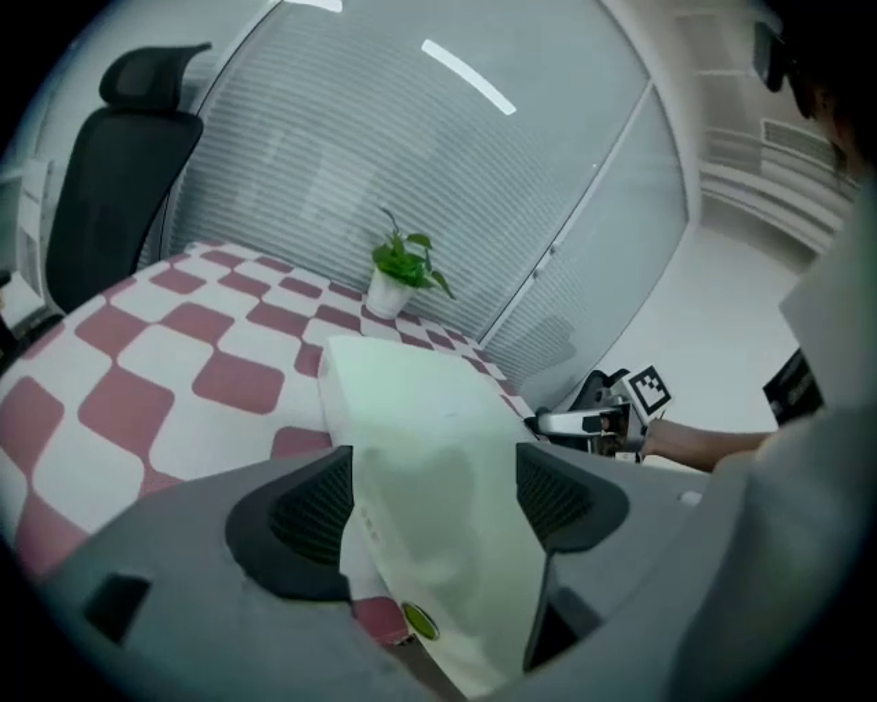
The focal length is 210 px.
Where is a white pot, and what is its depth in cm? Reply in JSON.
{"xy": [388, 296], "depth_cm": 42.8}
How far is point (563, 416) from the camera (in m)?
0.22
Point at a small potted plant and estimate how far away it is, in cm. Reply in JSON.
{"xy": [403, 272], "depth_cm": 40.8}
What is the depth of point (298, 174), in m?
0.34
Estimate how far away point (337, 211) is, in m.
0.43
